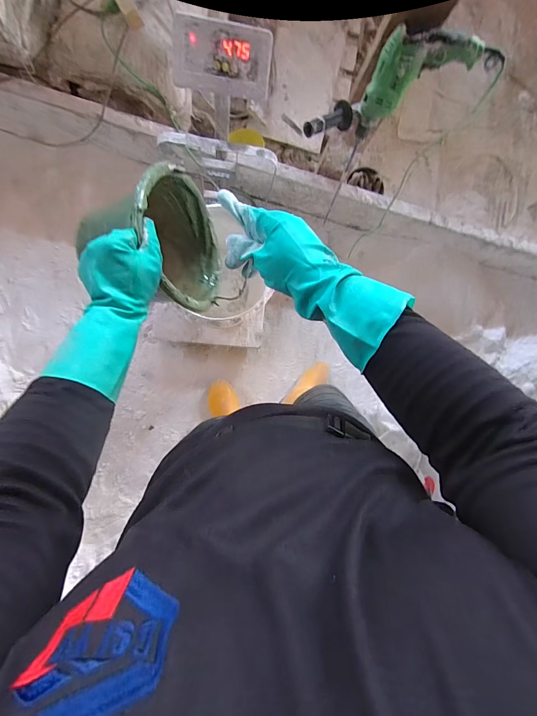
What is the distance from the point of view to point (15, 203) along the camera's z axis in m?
1.29

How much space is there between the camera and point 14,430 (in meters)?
0.32

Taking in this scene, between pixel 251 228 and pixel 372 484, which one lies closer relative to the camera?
pixel 372 484

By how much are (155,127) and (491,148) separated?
4.856 feet

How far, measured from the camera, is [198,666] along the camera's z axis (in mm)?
160

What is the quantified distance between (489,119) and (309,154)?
3.096 feet

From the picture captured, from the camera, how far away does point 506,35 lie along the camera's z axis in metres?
1.57

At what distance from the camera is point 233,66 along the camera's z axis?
2.265 feet

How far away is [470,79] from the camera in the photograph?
60.63 inches

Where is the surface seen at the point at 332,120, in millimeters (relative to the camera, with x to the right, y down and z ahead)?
(157, -579, 848)

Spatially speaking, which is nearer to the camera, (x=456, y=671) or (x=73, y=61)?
(x=456, y=671)

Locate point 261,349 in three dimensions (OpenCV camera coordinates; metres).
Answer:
(-0.029, -0.035, 1.400)

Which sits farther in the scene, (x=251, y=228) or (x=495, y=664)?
(x=251, y=228)

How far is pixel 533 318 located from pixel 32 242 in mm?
2056

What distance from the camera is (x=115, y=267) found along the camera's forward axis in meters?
0.41

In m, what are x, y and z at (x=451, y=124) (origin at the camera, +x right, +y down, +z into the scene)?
(0.817, -1.044, 1.549)

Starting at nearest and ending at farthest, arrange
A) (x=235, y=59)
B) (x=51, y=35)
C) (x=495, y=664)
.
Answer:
(x=495, y=664) → (x=235, y=59) → (x=51, y=35)

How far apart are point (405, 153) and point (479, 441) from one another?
5.373 feet

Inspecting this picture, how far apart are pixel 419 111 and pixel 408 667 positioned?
1.92 m

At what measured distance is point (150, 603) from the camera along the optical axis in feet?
0.60

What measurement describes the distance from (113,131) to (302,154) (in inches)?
26.65

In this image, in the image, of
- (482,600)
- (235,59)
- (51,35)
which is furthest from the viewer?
(51,35)

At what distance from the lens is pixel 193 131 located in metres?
1.22
